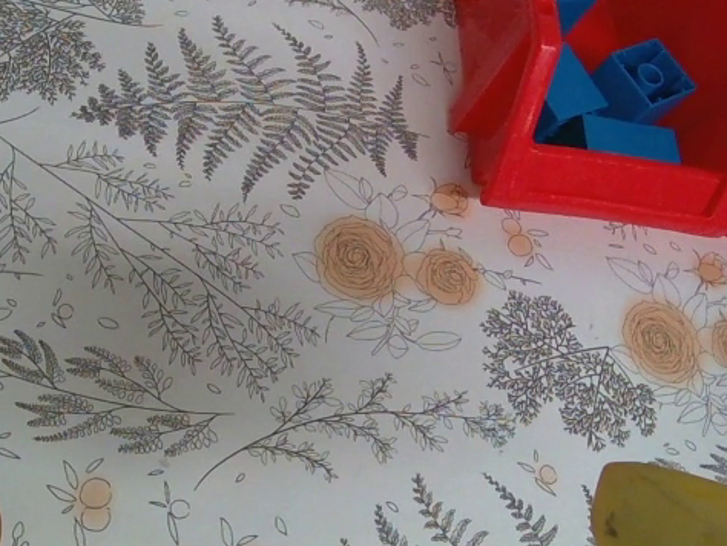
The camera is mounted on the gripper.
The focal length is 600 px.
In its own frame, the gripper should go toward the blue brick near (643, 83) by 16.4cm to the right and 3.4cm up.
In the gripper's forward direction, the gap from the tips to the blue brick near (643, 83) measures 21.6cm.
